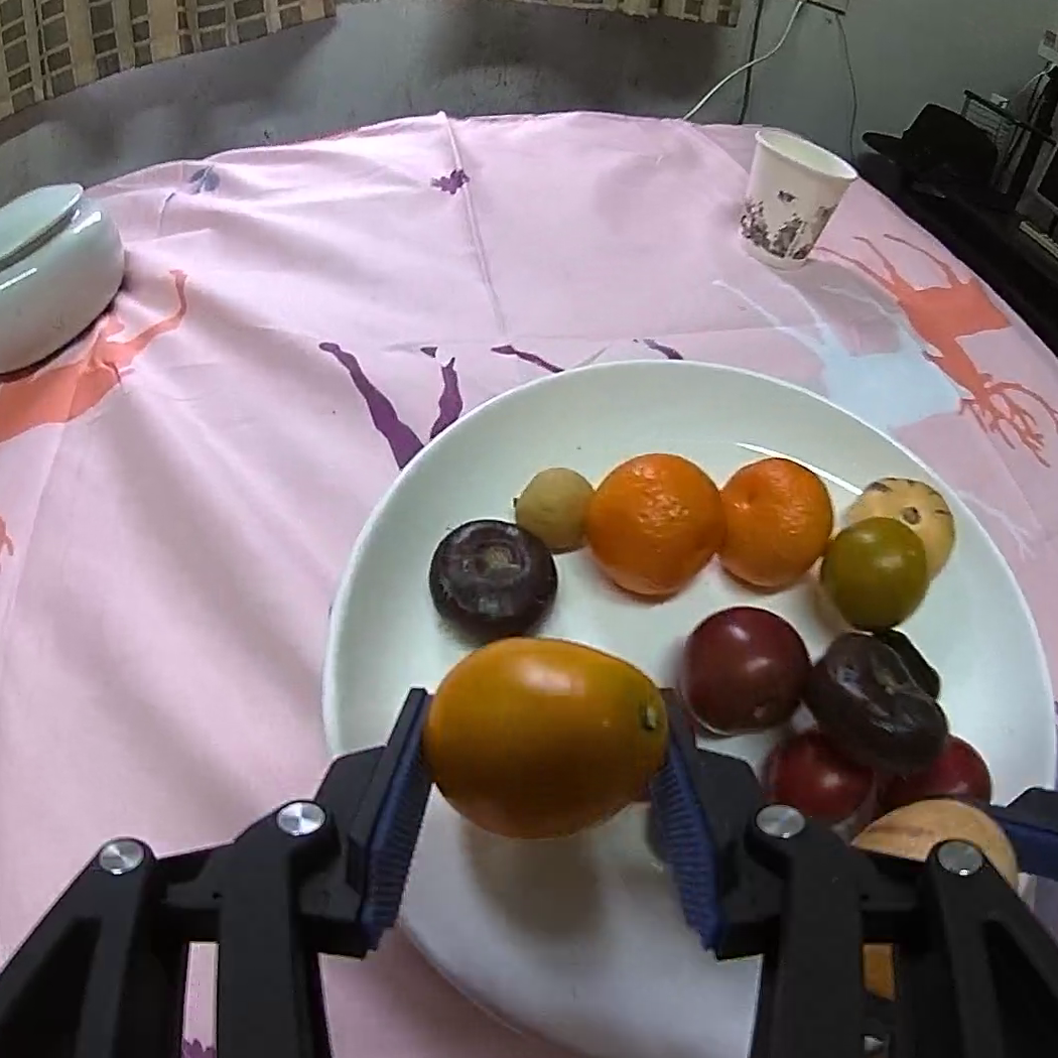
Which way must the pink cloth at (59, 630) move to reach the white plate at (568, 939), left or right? right
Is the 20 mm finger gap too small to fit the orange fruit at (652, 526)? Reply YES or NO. YES
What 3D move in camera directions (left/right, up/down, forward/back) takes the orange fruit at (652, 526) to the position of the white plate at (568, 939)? left: 26 mm; down: 115 mm; back: 39 mm
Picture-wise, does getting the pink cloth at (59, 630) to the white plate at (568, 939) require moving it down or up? down
